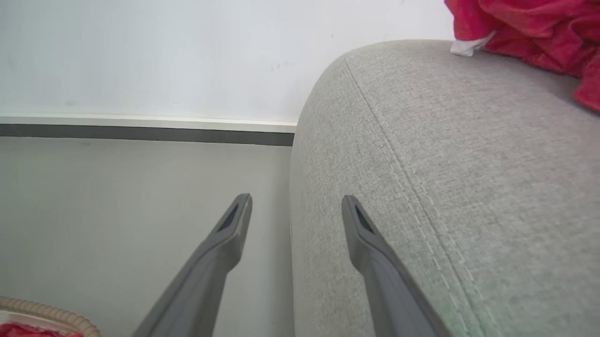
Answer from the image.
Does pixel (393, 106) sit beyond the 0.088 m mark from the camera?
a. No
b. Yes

b.

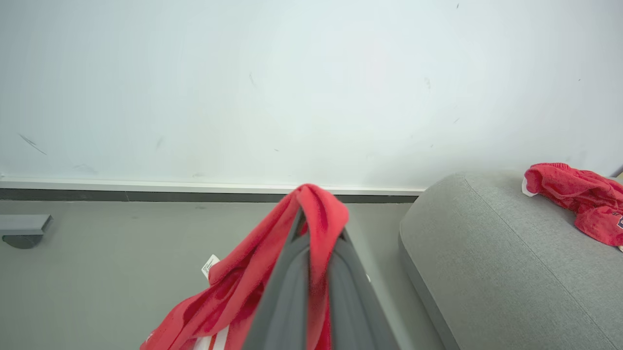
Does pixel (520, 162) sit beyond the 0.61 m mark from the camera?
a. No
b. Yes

b.

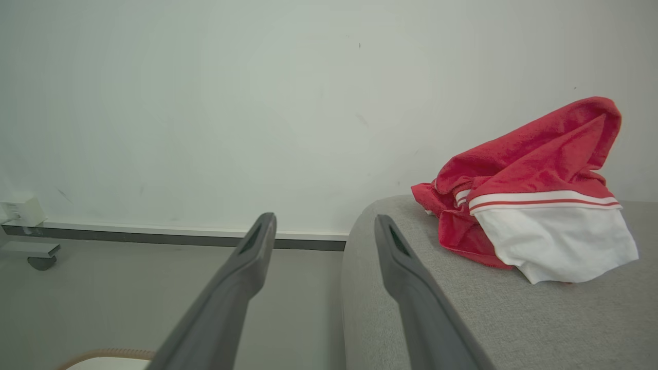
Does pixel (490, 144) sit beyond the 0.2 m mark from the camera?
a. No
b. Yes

b.

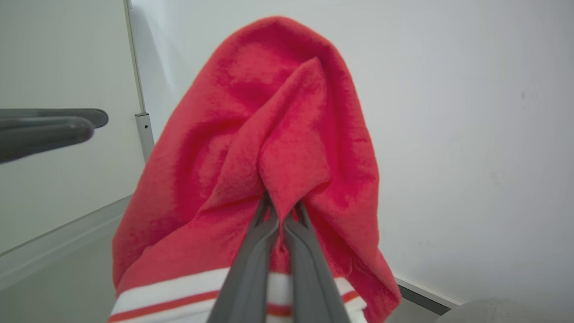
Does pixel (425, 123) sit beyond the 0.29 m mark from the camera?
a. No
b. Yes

b.

